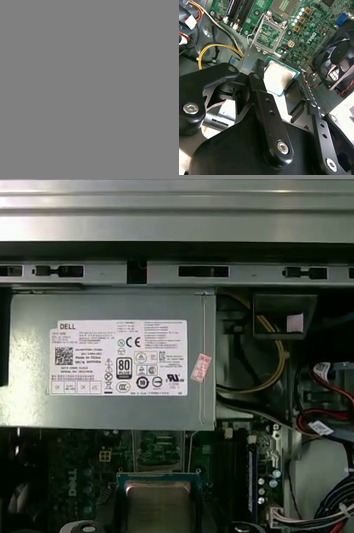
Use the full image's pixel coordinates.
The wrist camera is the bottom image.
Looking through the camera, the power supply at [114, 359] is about 19.2 cm away.
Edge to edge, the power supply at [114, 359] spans 7.8 cm.
